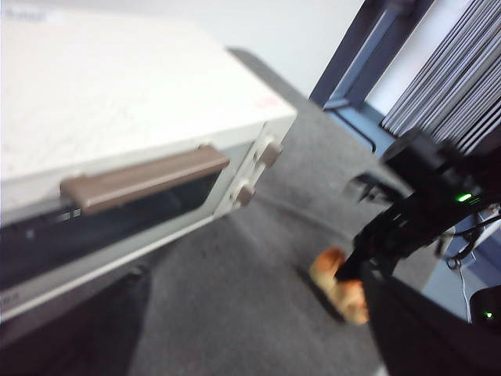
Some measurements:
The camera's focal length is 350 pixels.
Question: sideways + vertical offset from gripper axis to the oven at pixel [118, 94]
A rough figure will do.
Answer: The offset is 11 centimeters left and 4 centimeters up.

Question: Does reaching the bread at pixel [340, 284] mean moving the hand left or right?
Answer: For the bread at pixel [340, 284], it's right.

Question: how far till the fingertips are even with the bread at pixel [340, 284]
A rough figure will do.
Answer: 29 centimeters.

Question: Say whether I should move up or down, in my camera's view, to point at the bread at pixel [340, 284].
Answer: Go down.

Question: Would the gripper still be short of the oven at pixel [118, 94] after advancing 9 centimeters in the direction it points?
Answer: Yes.

